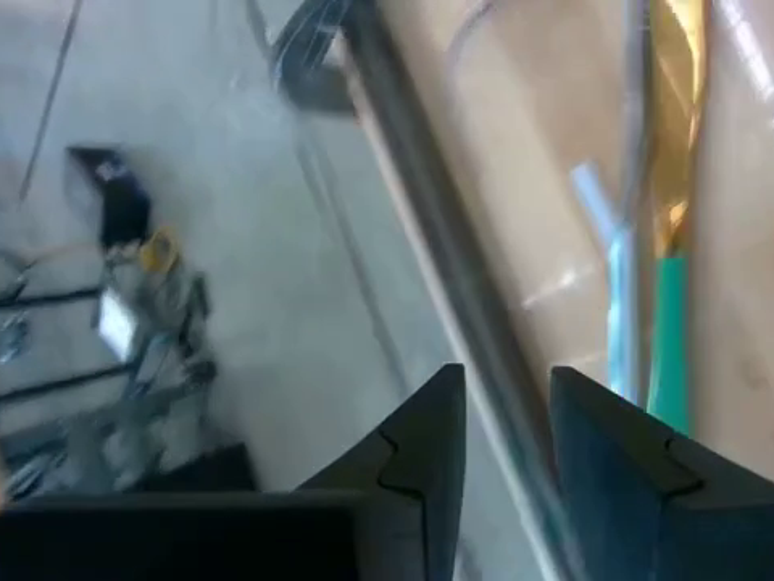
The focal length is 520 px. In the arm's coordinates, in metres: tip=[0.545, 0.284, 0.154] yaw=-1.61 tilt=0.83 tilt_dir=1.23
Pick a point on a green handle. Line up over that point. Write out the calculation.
Green handle: pixel (669, 363)
Going straight down, the gripper lands at: (720, 318)
Gap right in the image ≈ -0.015 m
Gap up in the image ≈ -0.019 m
Image right, in the arm's axes = (cos(yaw), sin(yaw)) = (cos(-1.61), sin(-1.61)) = (-0.039, -0.999)
Image up, in the arm's axes = (-sin(yaw), cos(yaw)) = (0.999, -0.039)
Move = gap right × image right + gap up × image up = -0.015 × (-0.039, -0.999) + (-0.019) × (0.999, -0.039) = (-0.018, 0.016) m
Goal = tip + move = (0.545, 0.284) + (-0.018, 0.016) = (0.527, 0.300) m
Length of the move = √((-0.018)² + 0.016²) = 0.024 m
Lined up before the move (within 0.02 m)? 0.024 ≥ 0.02, so no
